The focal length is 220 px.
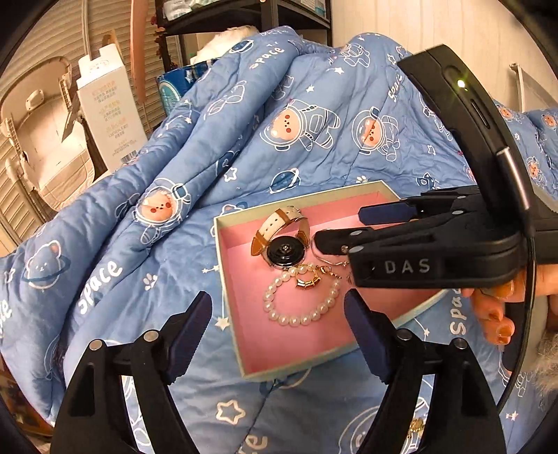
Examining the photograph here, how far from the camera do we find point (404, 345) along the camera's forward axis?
0.201ft

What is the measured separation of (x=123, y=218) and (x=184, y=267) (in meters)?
0.10

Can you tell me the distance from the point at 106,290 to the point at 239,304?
14.2cm

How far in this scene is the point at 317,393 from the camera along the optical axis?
13.0 cm

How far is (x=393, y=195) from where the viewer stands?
21.4cm

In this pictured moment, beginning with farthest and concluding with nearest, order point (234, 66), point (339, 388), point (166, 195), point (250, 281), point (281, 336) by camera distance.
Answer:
point (234, 66) → point (166, 195) → point (250, 281) → point (281, 336) → point (339, 388)

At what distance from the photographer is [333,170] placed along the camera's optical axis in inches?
12.08

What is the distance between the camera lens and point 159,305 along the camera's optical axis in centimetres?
17.7

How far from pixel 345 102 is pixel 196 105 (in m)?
0.24

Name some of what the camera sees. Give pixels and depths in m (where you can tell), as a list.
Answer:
- white carton (111, 108)
- gold ring (307, 283)
- blue astronaut-print quilt (139, 244): 0.195 m
- pink-lined box (243, 331)
- pearl bracelet (300, 317)
- beige strap (275, 223): 0.179 m

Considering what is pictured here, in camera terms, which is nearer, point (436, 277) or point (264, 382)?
point (436, 277)

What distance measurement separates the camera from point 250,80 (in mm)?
250

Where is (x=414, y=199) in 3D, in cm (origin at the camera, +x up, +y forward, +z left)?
(2.9, 14.8, -11.1)

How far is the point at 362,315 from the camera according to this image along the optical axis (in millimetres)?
86

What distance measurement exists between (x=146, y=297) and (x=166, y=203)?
110 millimetres

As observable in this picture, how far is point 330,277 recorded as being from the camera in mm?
202

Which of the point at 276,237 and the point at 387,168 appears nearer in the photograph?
the point at 276,237

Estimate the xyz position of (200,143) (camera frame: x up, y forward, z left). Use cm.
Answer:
(11.3, 23.5, 9.7)
